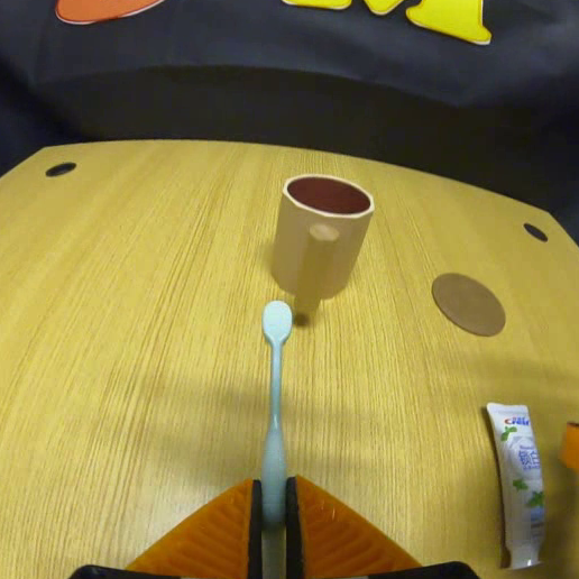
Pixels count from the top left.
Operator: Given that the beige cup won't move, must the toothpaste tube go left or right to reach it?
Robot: Left.
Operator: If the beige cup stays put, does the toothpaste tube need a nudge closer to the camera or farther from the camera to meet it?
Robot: Farther.
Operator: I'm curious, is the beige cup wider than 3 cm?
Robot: Yes.
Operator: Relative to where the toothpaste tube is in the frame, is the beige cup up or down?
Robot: Up.
